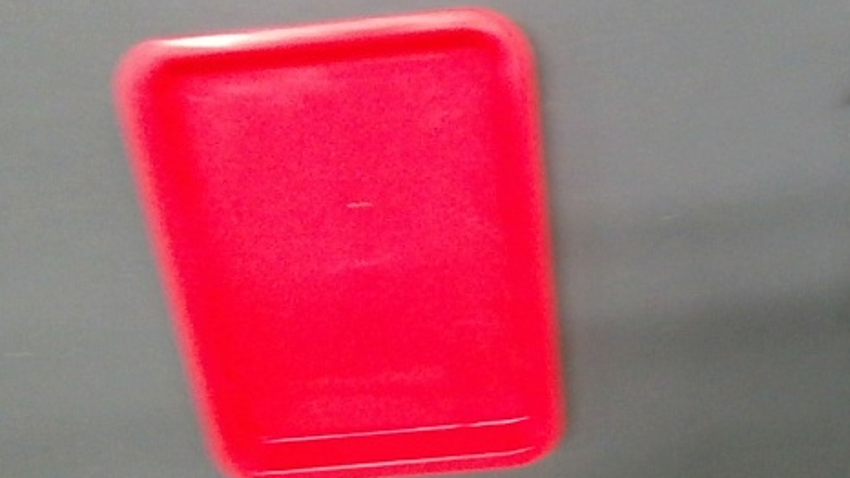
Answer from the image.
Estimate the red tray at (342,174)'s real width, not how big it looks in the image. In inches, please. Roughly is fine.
11 in
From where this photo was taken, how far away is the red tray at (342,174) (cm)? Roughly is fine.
50 cm
